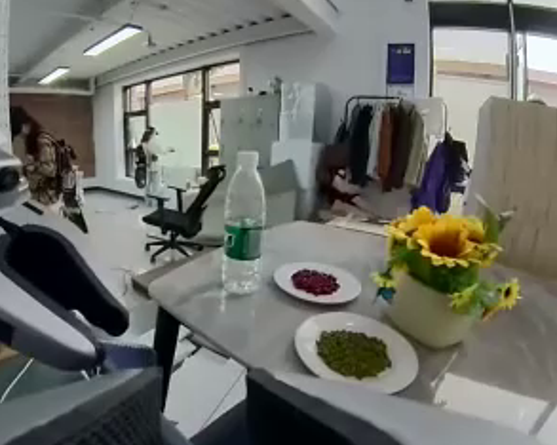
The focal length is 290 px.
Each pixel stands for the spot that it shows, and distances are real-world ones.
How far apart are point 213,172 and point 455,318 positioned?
2.71 m

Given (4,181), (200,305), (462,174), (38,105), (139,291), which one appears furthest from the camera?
(38,105)

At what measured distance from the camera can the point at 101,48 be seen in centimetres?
285.0

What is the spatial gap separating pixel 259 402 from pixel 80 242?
0.512 ft

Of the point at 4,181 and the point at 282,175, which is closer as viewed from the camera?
the point at 4,181

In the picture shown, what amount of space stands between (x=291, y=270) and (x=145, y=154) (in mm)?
4322

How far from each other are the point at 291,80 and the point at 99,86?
396.1 cm

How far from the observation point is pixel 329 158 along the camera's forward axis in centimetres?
311.5

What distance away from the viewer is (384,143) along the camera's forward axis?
8.980 ft

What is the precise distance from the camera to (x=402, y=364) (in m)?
0.33

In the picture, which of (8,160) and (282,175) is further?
(282,175)

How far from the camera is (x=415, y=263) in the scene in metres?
0.38

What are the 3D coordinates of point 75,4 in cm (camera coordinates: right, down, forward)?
(-200.3, -240.9, 211.8)

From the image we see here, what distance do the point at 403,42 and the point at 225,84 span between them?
2534mm

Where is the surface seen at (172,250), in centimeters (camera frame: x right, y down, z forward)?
(-119.4, 31.7, 308.3)

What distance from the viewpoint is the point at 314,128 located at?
122.53 inches

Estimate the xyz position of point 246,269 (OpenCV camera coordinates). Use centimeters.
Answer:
(-4.9, 7.4, 44.9)

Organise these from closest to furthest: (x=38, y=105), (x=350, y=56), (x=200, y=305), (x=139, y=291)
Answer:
(x=200, y=305) < (x=139, y=291) < (x=350, y=56) < (x=38, y=105)

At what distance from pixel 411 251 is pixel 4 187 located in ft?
1.41

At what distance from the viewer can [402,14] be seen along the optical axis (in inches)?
108.77

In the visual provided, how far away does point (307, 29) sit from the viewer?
320.8 cm

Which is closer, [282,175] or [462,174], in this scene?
[462,174]

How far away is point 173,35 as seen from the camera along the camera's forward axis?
3.54 metres
